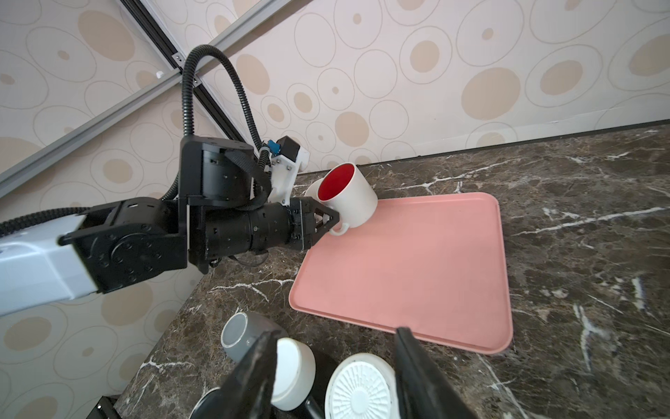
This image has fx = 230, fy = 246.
Operator: 980 mm: is point [152, 94] farther than that from the camera? Return a boolean.
Robot: False
Operator: Where along the depth axis is point [372, 245], counting from the camera?
Robot: Approx. 491 mm
Operator: How far does the camera sit from point [326, 347]?
Robot: Approx. 398 mm
Operator: Which of point [251, 45] and point [510, 87] is at the front, depth-wise?
Robot: Point [510, 87]
